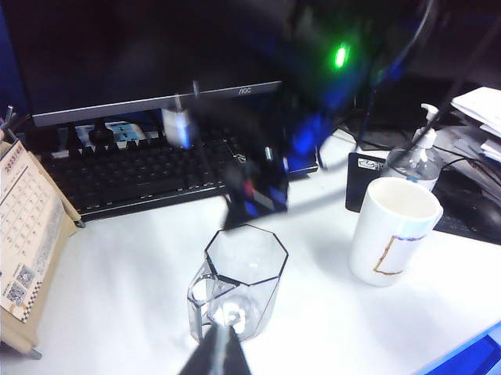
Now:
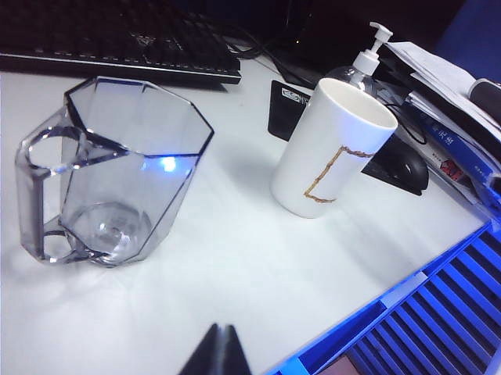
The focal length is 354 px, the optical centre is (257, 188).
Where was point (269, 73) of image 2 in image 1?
[346, 145]
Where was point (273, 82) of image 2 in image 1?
[350, 155]
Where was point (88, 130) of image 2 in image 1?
[218, 273]
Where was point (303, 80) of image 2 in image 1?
[378, 145]
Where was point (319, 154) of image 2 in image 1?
[377, 241]
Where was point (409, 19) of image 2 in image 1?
[475, 68]
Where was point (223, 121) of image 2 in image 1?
[308, 207]
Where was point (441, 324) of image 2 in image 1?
out of view
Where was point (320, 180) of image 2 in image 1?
[383, 259]
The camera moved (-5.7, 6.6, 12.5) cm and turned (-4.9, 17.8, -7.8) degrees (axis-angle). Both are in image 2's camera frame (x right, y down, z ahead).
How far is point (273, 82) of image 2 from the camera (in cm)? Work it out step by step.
In image 1: (350, 155)
Lens distortion: small
Corrected for the turn = (350, 155) rotated by (4.9, -17.8, 7.8) degrees = (244, 131)
Shift in y = 131 - 82 = 49 px
Pixels from centre = 131 - 188 = -57 px
Depth = (focal length * move down - pixels from centre * move ahead) / shift = (354 * 6.6 - (-57) * 12.5) / 49 = (2336.4 - (-712.5)) / 49 = 3048.9 / 49 = 62.2 cm
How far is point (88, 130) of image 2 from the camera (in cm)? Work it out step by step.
In image 1: (218, 273)
Lens distortion: small
Corrected for the turn = (218, 273) rotated by (4.9, -17.8, 7.8) degrees = (90, 233)
Shift in y = 233 - 130 = 103 px
Pixels from centre = 233 - 188 = 45 px
Depth = (focal length * move down - pixels from centre * move ahead) / shift = (354 * 6.6 - 45 * 12.5) / 103 = (2336.4 - 562.5) / 103 = 1773.9 / 103 = 17.2 cm
